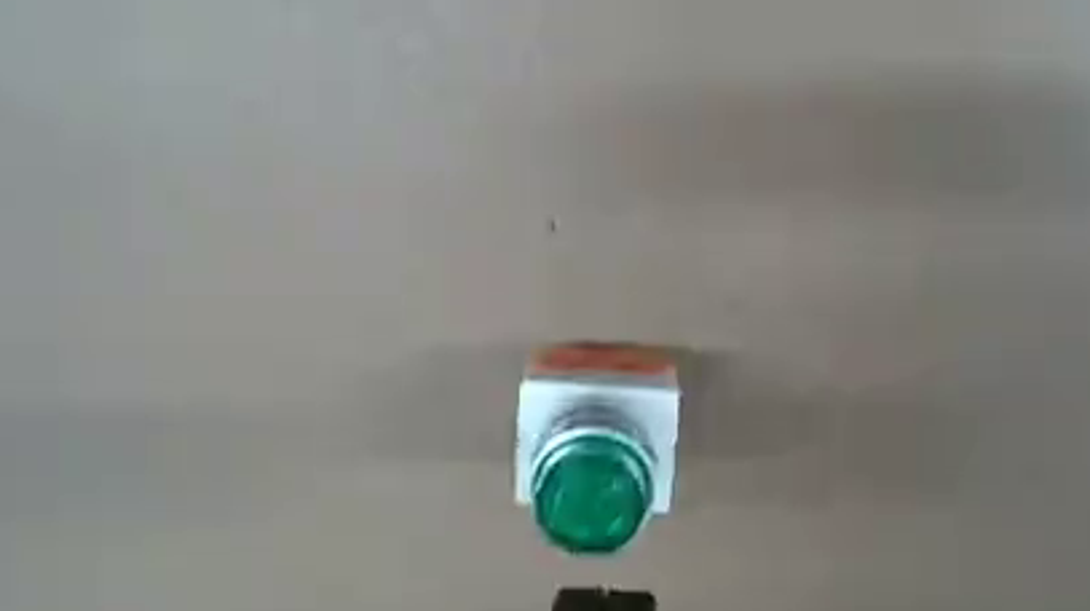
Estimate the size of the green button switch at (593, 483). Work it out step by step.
Real size ≈ 2.4 cm
Endpoints: (593, 432), (593, 553)
Size in pixels = 553 − 432 = 121 px
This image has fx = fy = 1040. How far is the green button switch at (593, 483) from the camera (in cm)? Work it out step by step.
Depth = focal length × real size ÷ size in pixels = 1040 × 2.4 ÷ 121 = 20.6 cm
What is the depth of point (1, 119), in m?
0.263
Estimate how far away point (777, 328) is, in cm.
28.0
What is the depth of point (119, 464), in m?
0.282
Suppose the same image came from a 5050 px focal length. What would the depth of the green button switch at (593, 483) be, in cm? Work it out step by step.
Depth = focal length × real size ÷ size in pixels = 5050 × 2.4 ÷ 121 = 100.2 cm
